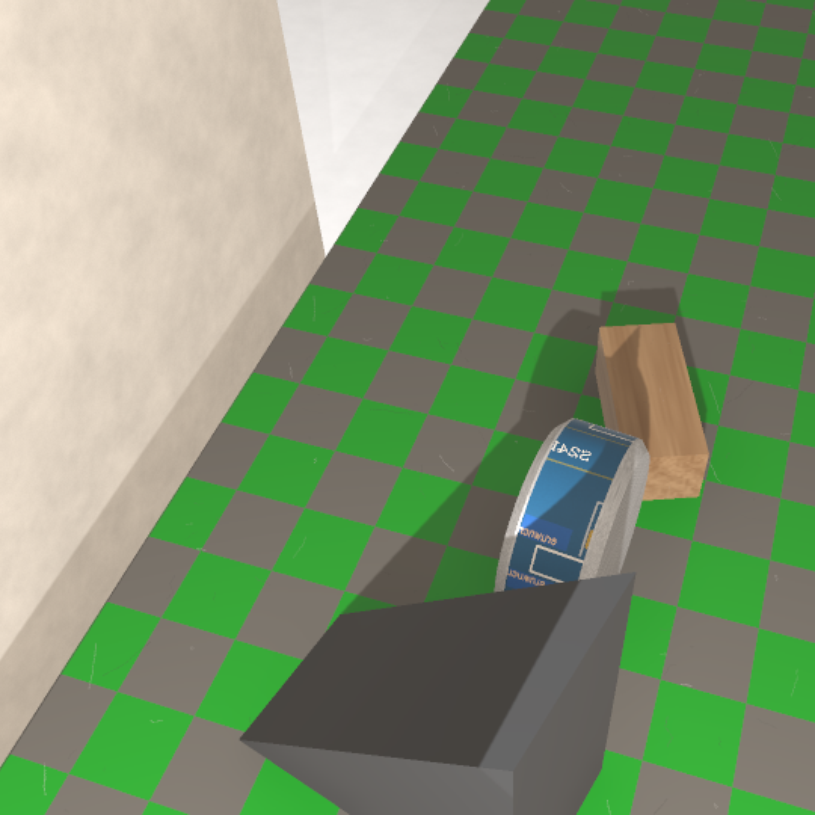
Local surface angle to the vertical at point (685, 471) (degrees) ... 0 deg
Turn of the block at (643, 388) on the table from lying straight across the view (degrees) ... 89 deg
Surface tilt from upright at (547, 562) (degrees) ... 40 deg
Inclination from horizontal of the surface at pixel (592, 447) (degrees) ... 16 deg
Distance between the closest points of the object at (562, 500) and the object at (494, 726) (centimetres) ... 1.6 cm
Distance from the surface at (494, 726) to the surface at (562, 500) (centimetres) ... 11.1 cm
